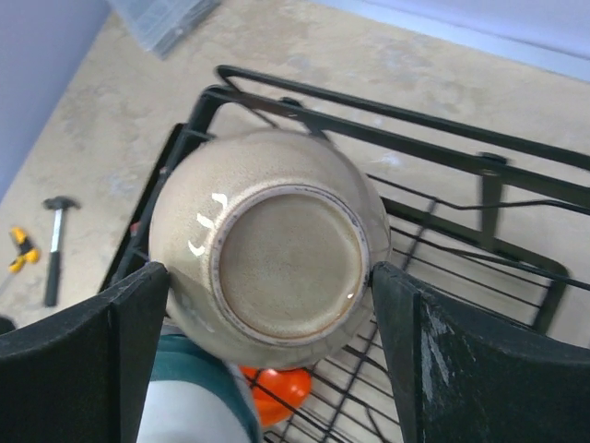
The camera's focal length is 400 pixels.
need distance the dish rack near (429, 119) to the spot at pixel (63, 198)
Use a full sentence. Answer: A string stretched from the dish rack near (429, 119) to the spot at pixel (63, 198) would measure 23.6 inches.
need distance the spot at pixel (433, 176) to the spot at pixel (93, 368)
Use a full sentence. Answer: A string stretched from the spot at pixel (433, 176) to the spot at pixel (93, 368) would measure 15.0 inches.
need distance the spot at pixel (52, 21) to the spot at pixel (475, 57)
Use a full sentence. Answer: A string stretched from the spot at pixel (52, 21) to the spot at pixel (475, 57) would measure 25.2 inches.
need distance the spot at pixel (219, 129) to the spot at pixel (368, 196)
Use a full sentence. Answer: A string stretched from the spot at pixel (219, 129) to the spot at pixel (368, 196) would measure 15.9 inches.
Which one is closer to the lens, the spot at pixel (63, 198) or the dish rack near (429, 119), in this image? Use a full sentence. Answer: Of the spot at pixel (63, 198) and the dish rack near (429, 119), nearest the camera position is the dish rack near (429, 119).
